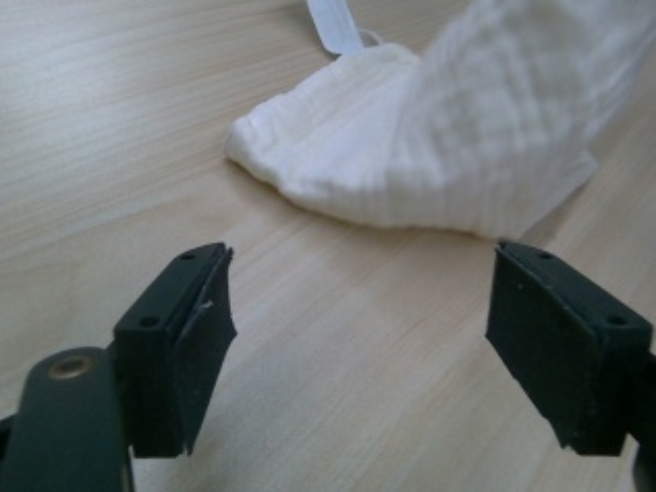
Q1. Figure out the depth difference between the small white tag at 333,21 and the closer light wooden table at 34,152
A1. 10.7 cm

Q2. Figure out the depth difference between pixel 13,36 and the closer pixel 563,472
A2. 5.8 cm

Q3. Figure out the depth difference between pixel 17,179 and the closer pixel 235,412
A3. 2.8 cm

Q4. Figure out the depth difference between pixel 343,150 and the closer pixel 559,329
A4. 11.9 cm

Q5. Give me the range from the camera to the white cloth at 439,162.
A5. 18.0 cm

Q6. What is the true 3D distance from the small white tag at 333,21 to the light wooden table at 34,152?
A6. 18.7 cm

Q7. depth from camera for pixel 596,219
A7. 22.8 cm

